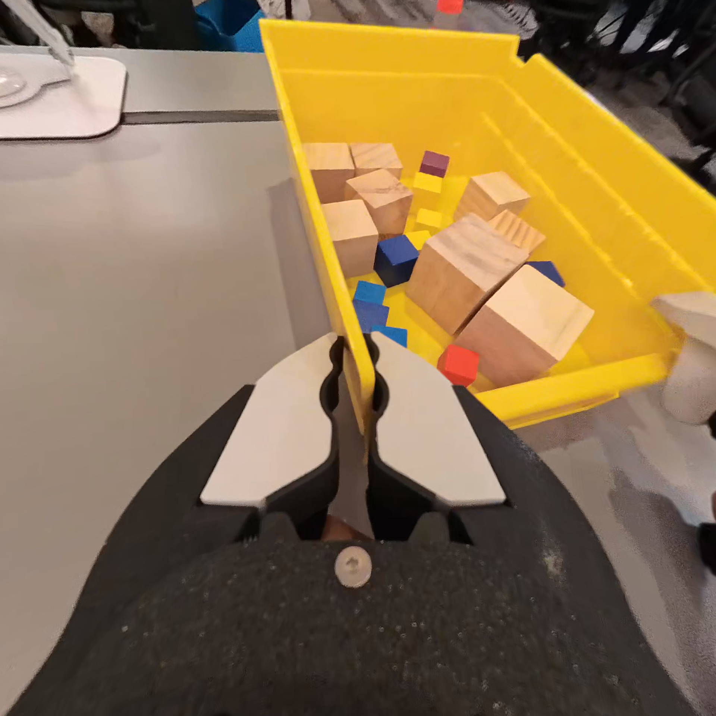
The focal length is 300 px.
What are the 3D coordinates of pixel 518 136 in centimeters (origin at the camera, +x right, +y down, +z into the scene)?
(13.7, -19.0, 25.7)

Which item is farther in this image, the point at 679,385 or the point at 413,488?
the point at 679,385

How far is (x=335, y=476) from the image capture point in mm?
74

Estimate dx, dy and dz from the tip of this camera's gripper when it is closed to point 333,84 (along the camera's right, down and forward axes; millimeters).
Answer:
(-18, -208, 95)

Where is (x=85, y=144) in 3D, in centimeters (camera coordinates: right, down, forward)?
(-25.6, -20.1, 28.3)

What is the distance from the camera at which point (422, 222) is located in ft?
0.849

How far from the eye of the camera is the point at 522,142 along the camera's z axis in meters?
0.255

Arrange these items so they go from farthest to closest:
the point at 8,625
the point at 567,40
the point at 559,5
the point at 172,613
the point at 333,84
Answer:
the point at 567,40
the point at 559,5
the point at 333,84
the point at 8,625
the point at 172,613

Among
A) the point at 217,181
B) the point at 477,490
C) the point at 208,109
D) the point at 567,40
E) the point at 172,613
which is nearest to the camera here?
the point at 172,613

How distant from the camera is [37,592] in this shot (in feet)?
0.439

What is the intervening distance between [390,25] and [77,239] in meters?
3.489

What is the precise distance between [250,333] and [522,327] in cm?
17.1

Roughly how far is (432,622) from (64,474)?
200mm

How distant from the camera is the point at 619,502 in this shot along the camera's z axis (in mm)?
181

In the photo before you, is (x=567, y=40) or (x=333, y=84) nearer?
(x=333, y=84)

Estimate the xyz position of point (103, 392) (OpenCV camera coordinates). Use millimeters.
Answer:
(-150, 21, 178)

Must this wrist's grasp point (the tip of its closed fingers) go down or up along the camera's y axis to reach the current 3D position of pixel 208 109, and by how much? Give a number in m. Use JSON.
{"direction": "up", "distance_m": 0.267}

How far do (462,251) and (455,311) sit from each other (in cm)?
3.9

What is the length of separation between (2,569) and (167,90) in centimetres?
45.6

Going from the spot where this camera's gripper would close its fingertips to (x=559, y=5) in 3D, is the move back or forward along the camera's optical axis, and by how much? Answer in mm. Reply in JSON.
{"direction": "forward", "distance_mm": 1619}

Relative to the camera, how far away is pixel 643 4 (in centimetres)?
221.4

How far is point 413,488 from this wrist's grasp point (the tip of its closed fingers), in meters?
0.088

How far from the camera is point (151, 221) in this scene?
24.6 centimetres

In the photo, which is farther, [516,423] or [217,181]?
[217,181]

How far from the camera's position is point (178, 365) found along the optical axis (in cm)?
19.1

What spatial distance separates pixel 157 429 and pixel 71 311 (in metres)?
0.109

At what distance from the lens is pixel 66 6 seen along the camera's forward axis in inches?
40.18
